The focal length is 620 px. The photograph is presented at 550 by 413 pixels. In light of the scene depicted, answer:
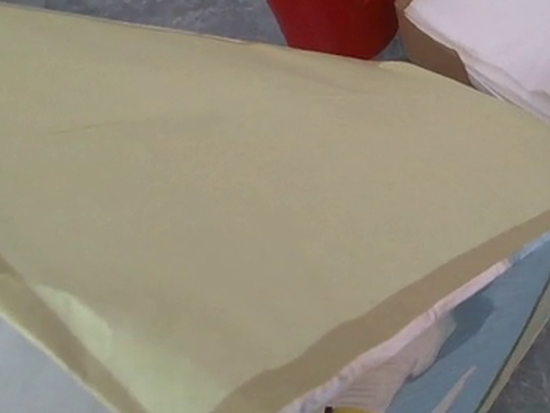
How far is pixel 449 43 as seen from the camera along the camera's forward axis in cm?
37.3

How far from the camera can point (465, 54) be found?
1.211ft

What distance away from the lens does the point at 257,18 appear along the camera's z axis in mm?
493

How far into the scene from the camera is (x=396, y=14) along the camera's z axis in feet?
1.403

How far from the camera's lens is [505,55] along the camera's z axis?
36.2 cm

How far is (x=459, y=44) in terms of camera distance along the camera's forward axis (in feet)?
1.218
